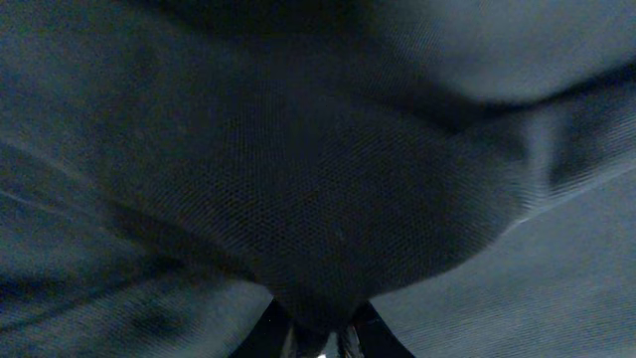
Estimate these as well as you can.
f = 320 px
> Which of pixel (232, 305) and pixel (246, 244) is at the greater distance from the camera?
The farther one is pixel (232, 305).
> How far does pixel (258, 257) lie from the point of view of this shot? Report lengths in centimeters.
It's 8.1 cm away.
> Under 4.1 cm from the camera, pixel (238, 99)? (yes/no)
No
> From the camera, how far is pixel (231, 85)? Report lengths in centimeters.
Its depth is about 8.7 cm.
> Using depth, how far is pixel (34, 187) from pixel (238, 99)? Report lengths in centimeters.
Approximately 6.4 cm.
